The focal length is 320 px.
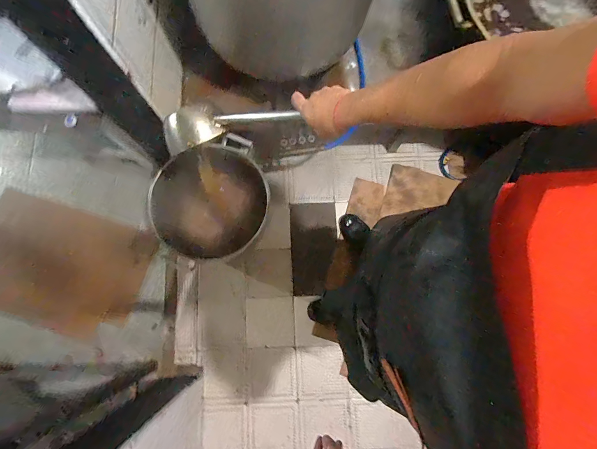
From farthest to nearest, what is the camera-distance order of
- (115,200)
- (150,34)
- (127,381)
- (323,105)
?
(115,200), (127,381), (150,34), (323,105)

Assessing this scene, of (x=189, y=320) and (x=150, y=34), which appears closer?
(x=150, y=34)

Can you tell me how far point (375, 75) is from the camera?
1162 mm

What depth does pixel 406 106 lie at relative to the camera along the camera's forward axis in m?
0.431

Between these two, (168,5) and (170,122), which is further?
(168,5)

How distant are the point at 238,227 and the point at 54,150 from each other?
88.3cm

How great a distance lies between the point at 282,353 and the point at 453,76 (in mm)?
1161

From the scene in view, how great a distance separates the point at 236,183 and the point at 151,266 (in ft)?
1.698

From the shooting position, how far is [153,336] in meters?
1.215

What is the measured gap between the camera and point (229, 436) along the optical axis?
3.890ft

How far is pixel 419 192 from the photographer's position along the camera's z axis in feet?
4.575

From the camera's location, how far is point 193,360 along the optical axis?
125.2 centimetres

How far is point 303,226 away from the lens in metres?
1.409

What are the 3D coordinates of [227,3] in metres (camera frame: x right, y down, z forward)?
(-0.204, -0.633, 0.902)

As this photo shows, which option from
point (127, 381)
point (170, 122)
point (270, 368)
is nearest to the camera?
point (170, 122)

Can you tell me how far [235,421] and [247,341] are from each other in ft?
0.927

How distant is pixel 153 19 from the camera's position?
86.9cm

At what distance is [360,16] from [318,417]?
1463 millimetres

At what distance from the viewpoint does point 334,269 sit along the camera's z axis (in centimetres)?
138.2

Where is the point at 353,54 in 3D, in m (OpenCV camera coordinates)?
(0.203, -0.623, 1.170)

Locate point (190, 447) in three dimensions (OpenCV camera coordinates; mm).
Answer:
(-382, 789, 1128)

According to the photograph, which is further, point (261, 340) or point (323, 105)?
point (261, 340)

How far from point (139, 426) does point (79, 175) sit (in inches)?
40.26
